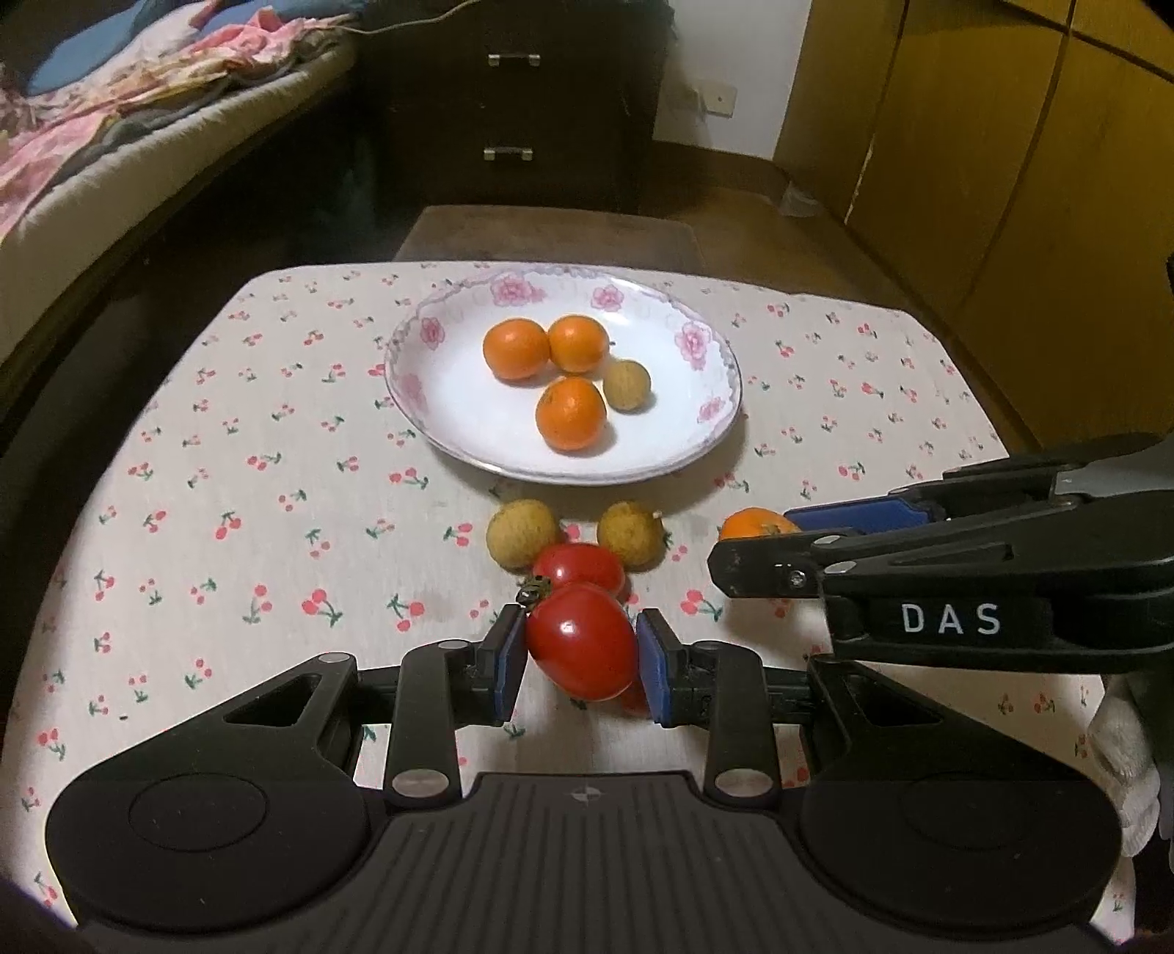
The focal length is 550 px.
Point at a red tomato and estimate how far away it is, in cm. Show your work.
Position in the image: (580, 641)
Endpoints: (548, 596), (622, 692)
Apparent size = sqrt((622 - 548)**2 + (692 - 596)**2) = 121 px
Real size ~ 3.4 cm
Distance = focal length * real size / apparent size = 550 * 3.4 / 121 = 15.5 cm
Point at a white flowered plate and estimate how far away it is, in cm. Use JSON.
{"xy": [478, 419], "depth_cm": 27.4}
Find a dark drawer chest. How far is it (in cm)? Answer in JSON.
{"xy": [507, 100], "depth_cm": 81.3}
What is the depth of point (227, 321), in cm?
32.2
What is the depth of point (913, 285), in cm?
83.9
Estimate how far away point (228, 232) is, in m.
0.415
